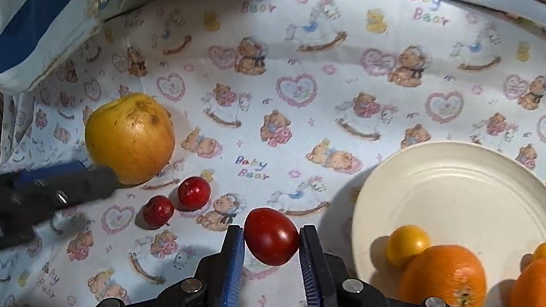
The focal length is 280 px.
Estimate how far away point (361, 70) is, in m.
0.204
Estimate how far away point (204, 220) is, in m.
0.204
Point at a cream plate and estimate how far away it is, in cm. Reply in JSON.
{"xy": [450, 183], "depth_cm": 19.0}
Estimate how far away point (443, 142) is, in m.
0.200
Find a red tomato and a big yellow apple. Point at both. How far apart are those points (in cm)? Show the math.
Red tomato: at (272, 236), depth ≈ 11.6 cm
Big yellow apple: at (131, 143), depth ≈ 20.6 cm
Offset across the image ≈ 12.5 cm
Depth offset = 20.6 − 11.6 = 9.0 cm
Distance = √(offset across the image² + depth offset²) = √(12.5² + 9.0²) = 15.4 cm
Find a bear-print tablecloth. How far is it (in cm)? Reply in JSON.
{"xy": [316, 84], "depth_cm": 22.5}
